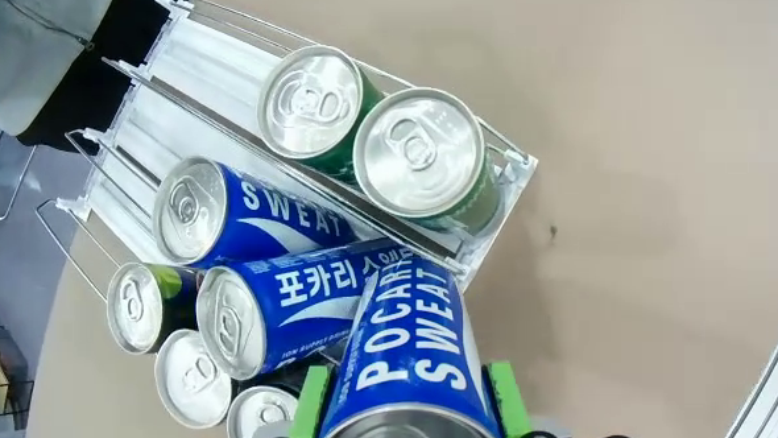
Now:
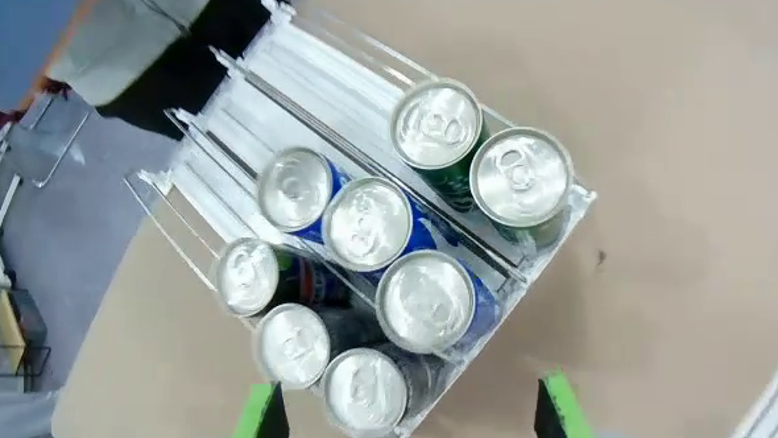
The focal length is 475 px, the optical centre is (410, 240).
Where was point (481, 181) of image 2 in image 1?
[371, 165]
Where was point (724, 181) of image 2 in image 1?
[690, 127]
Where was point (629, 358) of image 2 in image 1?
[599, 346]
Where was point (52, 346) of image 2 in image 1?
[34, 379]
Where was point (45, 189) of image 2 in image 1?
[6, 222]
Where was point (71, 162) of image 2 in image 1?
[28, 191]
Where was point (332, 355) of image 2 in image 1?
[236, 389]
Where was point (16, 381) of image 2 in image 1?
[6, 420]
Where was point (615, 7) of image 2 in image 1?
out of view
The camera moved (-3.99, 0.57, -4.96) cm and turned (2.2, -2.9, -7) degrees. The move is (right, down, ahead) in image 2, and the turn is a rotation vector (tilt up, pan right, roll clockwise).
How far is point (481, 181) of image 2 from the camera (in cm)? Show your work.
Same point in image 1: (371, 165)
Lens distortion: small
Without the rotation = (371, 165) rotated by (-2.2, 2.9, 7) degrees = (403, 181)
Parallax in x = 403 - 481 = -78 px
Pixels from centre = 403 - 410 = -7 px
Depth = (focal length * move right - pixels from centre * move ahead) / parallax = (475 * (-3.99) - (-7) * (-4.96)) / (-78) = (-1895.25 - 34.72) / (-78) = -1929.97 / (-78) = 24.7 cm
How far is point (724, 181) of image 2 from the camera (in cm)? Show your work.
Same point in image 1: (690, 127)
Lens distortion: too large to triangulate
Depth ≈ 32.6 cm
